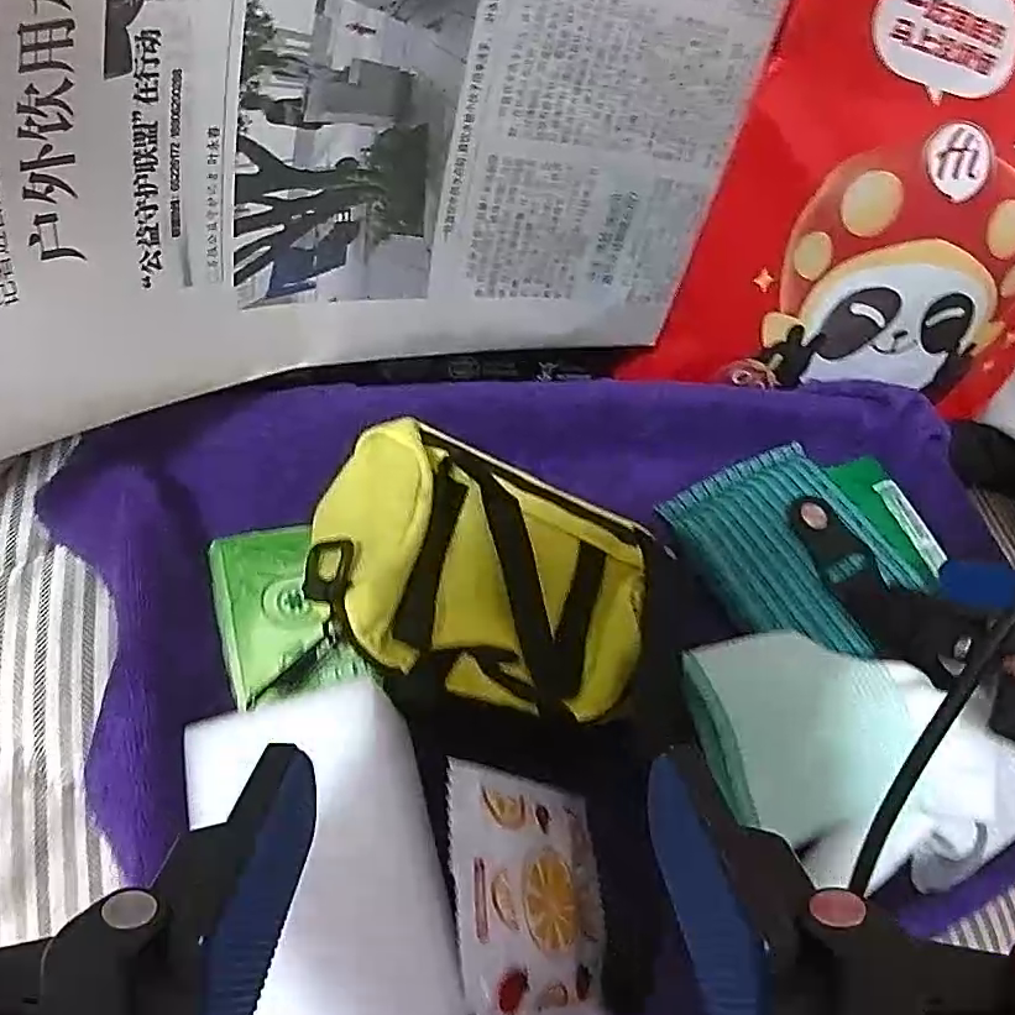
Tell which is farther away: the green booklet or the white sponge block. The green booklet
Planning a pinch grasp on the yellow pouch: how wide is it? Roughly is fine. Approx. 4 in
Of the newspaper and the mint cloth near (805, 722), which one is farther from the camera? The mint cloth
Which is farther from the spot the photo was taken from, the red panda paper bag or the fruit-print cloth near (538, 896)? The red panda paper bag
Please tell me the depth of the black strap as seen from the camera. Roughly is fine. Approx. 8 in
